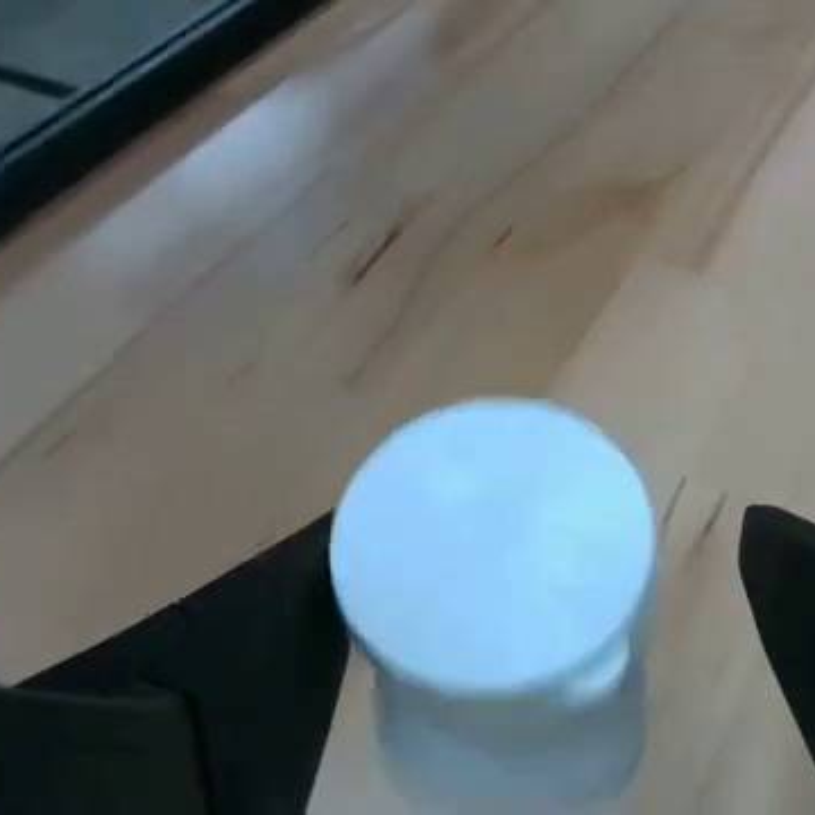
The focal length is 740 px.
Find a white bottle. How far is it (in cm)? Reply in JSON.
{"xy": [492, 546], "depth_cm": 8.5}
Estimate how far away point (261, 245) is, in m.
0.261
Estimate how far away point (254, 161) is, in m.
0.295
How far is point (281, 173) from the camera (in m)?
0.289
